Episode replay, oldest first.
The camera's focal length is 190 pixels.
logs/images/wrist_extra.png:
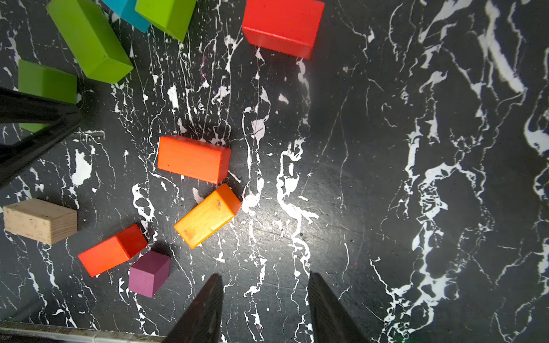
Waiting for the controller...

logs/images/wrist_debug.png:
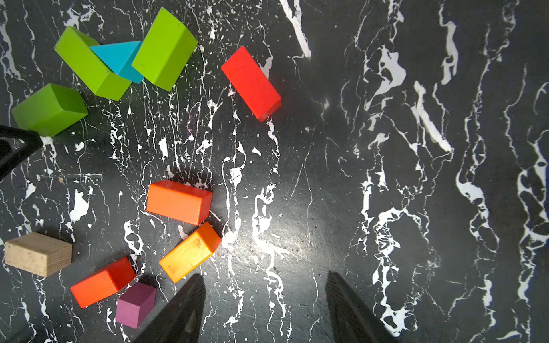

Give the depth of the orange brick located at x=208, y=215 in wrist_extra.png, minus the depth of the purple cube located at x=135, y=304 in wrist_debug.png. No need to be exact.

-4 centimeters

